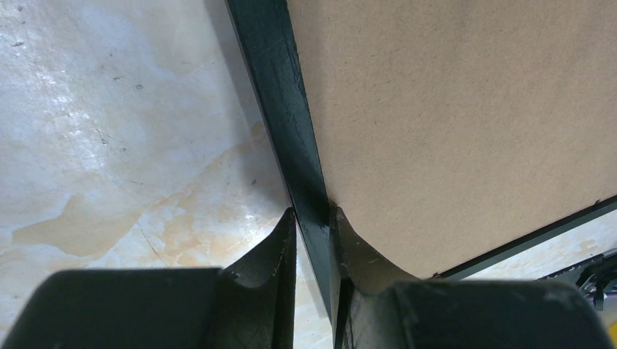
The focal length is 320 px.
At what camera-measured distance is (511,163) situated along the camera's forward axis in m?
0.181

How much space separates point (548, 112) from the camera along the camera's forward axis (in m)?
0.165

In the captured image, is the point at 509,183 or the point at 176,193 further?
the point at 509,183

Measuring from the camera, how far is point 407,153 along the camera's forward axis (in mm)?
148

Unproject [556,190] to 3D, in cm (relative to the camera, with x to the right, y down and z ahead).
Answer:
(17.1, 1.1, 21.9)

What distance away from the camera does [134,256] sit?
138 mm

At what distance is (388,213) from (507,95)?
0.081 m

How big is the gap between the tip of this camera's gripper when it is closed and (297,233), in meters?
0.016

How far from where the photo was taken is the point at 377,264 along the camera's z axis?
8.2cm

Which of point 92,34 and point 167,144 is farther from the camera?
point 167,144

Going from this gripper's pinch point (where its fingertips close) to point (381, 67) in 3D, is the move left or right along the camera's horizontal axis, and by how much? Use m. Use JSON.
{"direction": "right", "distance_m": 0.025}

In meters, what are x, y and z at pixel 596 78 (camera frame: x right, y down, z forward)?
(0.147, -0.050, 0.161)

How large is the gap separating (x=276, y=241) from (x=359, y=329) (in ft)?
0.164

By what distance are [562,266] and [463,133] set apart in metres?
0.315

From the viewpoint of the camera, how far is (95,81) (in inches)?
3.65

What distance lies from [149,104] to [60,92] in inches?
0.93

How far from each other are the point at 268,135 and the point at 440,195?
0.109m

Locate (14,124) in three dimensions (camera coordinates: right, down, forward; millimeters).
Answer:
(-89, -15, 93)

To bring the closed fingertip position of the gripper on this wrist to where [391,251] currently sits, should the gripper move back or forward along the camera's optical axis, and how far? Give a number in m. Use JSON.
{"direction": "forward", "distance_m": 0.047}

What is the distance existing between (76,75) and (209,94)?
0.037m

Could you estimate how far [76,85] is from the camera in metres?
0.092

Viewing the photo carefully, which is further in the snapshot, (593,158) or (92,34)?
(593,158)

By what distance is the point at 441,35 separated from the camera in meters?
0.116

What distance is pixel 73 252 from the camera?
126mm

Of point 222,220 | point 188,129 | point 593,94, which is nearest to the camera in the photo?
point 188,129

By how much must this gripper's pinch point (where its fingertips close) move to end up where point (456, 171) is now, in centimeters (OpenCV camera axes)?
(7.7, -2.1, 2.0)

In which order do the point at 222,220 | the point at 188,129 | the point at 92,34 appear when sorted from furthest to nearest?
the point at 222,220 > the point at 188,129 > the point at 92,34
